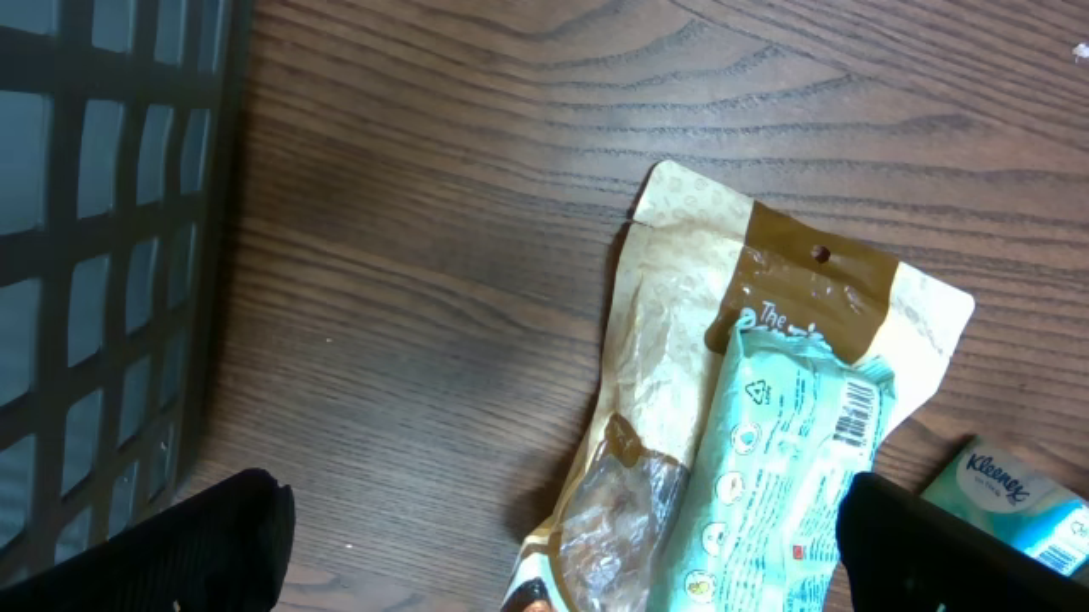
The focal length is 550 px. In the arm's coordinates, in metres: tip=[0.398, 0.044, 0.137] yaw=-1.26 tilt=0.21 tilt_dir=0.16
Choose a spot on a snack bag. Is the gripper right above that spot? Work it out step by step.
Snack bag: at (727, 264)
Where the gripper would land: (534, 302)
Offset right in the picture ≈ 0.075 m
Offset up in the picture ≈ 0.020 m
Picture right, in the arm's axes = (cos(yaw), sin(yaw)) = (cos(-1.26), sin(-1.26)) = (0.306, -0.952)
Picture up, in the arm's axes = (-sin(yaw), cos(yaw)) = (0.952, 0.306)
Move = offset right × picture right + offset up × picture up = 0.075 × (0.306, -0.952) + 0.020 × (0.952, 0.306) = (0.042, -0.065) m
Target = tip + move = (0.398, 0.044) + (0.042, -0.065) = (0.440, -0.021) m
Distance to move = √(0.042² + (-0.065)²) = 0.077 m
Lined up (within 0.02 m)? 0.077 ≥ 0.02, so no
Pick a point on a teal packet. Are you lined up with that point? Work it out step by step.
Teal packet: at (803, 407)
Where the gripper would land: (534, 302)
Offset right in the picture ≈ 0.100 m
Offset up in the picture ≈ -0.030 m
Picture right, in the arm's axes = (cos(yaw), sin(yaw)) = (cos(-1.26), sin(-1.26)) = (0.306, -0.952)
Picture up, in the arm's axes = (-sin(yaw), cos(yaw)) = (0.952, 0.306)
Move = offset right × picture right + offset up × picture up = 0.100 × (0.306, -0.952) + (-0.030) × (0.952, 0.306) = (0.002, -0.104) m
Target = tip + move = (0.398, 0.044) + (0.002, -0.104) = (0.400, -0.060) m
Distance to move = √(0.002² + (-0.104)²) = 0.104 m
Lined up (within 0.02 m)? 0.104 ≥ 0.02, so no
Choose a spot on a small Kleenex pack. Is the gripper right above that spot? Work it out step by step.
Small Kleenex pack: at (989, 490)
Where the gripper would land: (534, 302)
Offset right in the picture ≈ 0.192 m
Offset up in the picture ≈ -0.074 m
Picture right, in the arm's axes = (cos(yaw), sin(yaw)) = (cos(-1.26), sin(-1.26)) = (0.306, -0.952)
Picture up, in the arm's axes = (-sin(yaw), cos(yaw)) = (0.952, 0.306)
Move = offset right × picture right + offset up × picture up = 0.192 × (0.306, -0.952) + (-0.074) × (0.952, 0.306) = (-0.012, -0.205) m
Target = tip + move = (0.398, 0.044) + (-0.012, -0.205) = (0.386, -0.161) m
Distance to move = √((-0.012)² + (-0.205)²) = 0.205 m
Lined up (within 0.02 m)? 0.205 ≥ 0.02, so no
